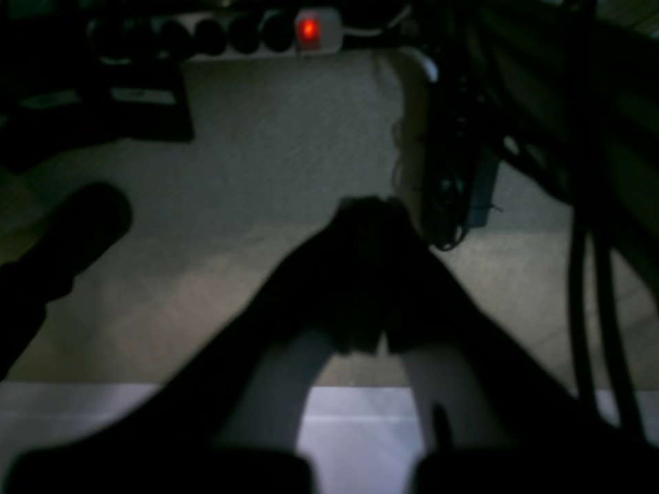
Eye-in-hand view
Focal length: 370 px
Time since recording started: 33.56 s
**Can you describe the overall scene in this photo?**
It is a dim view of a greyish surface with dark objects and cables around its edges. A power strip with a glowing red light sits at the top, and a blurry dark gripper reaches in from the bottom. A pale strip runs along the lower part of the view.

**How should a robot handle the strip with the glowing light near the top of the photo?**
Keep it dry and avoid tugging on any attached cords, since it appears to be powered.

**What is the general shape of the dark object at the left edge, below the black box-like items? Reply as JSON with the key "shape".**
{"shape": "elongated with a rounded end"}

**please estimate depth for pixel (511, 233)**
0.656 m.

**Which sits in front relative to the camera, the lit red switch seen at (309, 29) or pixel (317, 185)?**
The lit red switch seen at (309, 29).

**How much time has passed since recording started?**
33.56 s

